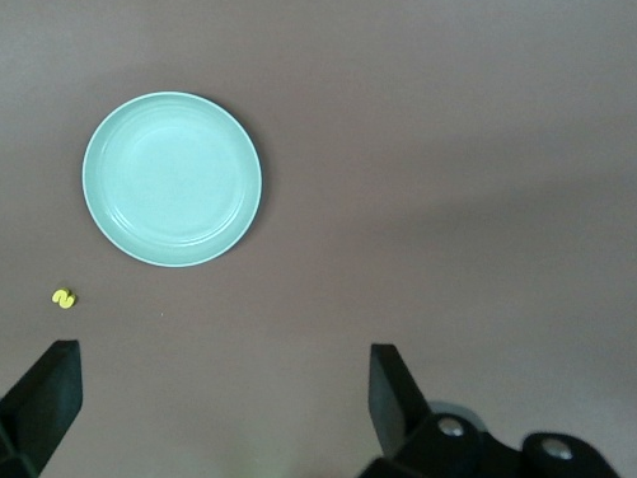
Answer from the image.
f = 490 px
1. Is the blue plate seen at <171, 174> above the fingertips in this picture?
Yes
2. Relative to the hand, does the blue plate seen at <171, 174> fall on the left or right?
Left
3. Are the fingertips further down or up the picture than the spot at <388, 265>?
Down
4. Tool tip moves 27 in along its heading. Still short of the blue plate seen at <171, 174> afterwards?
No
